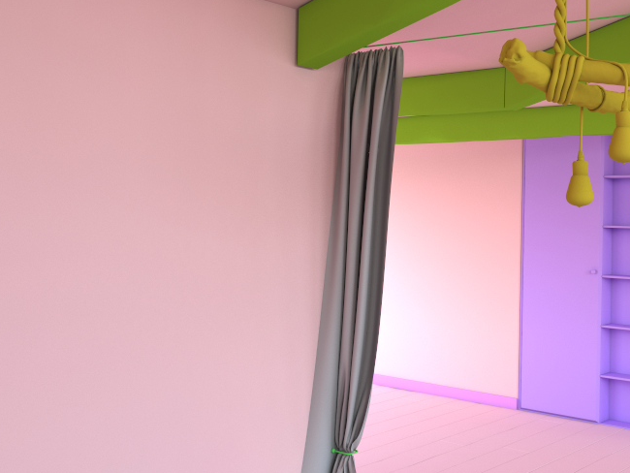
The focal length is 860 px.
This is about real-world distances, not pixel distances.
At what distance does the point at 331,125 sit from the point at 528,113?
388cm

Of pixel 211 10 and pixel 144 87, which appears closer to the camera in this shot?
pixel 144 87

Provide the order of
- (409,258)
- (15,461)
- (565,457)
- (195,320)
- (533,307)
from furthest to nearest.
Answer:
(409,258)
(533,307)
(565,457)
(195,320)
(15,461)

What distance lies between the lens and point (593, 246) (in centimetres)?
816

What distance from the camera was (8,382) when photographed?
10.1 feet

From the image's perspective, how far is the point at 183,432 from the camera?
3.69m

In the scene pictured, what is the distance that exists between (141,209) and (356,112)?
131 cm

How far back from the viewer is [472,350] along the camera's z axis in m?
9.06

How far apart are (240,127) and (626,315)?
560 centimetres

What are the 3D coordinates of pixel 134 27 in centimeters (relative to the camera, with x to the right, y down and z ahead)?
(-72, -84, 342)

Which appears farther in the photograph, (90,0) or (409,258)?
(409,258)

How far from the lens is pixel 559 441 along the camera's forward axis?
7522 millimetres

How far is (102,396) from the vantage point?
3.37m

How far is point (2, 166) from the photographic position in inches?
119

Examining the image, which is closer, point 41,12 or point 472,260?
point 41,12

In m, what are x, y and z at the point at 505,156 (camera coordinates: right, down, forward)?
(1.95, -0.82, 8.78)

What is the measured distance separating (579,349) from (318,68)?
5138mm

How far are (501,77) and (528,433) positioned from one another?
3599mm

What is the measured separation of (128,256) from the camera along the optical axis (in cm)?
344

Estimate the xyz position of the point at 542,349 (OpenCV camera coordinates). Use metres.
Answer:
(2.24, 1.11, 8.52)

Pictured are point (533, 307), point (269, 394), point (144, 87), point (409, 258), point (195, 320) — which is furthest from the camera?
point (409, 258)

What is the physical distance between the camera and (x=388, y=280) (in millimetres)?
9772

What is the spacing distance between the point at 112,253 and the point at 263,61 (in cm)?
120
